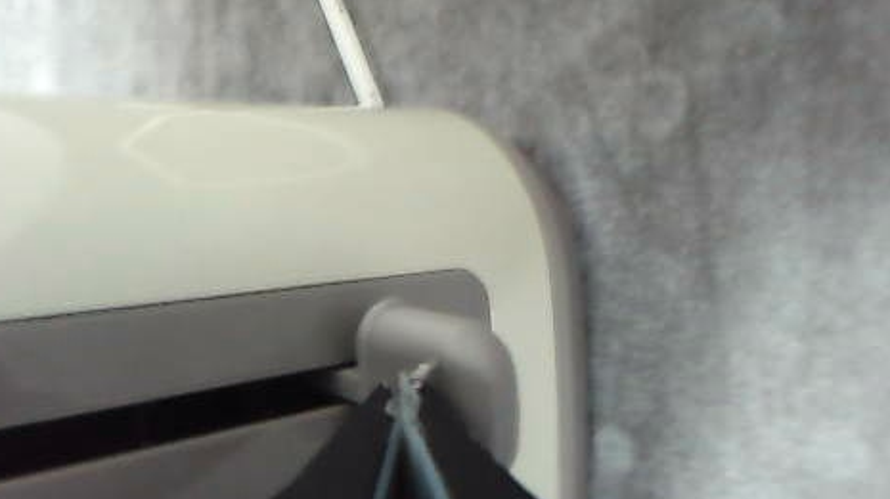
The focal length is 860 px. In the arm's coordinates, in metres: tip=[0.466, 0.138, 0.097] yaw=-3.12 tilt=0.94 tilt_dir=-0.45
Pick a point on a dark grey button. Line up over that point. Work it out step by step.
Dark grey button: at (437, 352)
Going straight down, the gripper lands at: (482, 393)
Gap right in the picture ≈ -0.005 m
Gap up in the picture ≈ 0.007 m
Picture right, in the arm's axes = (cos(yaw), sin(yaw)) = (cos(-3.12), sin(-3.12)) = (-1.000, -0.022)
Picture up, in the arm's axes = (-sin(yaw), cos(yaw)) = (0.022, -1.000)
Move = gap right × picture right + gap up × picture up = -0.005 × (-1.000, -0.022) + 0.007 × (0.022, -1.000) = (0.005, -0.007) m
Target = tip + move = (0.466, 0.138) + (0.005, -0.007) = (0.471, 0.131) m
Distance to move = √(0.005² + (-0.007)²) = 0.009 m
Lined up already (within 0.02 m)? 0.009 < 0.02, so yes
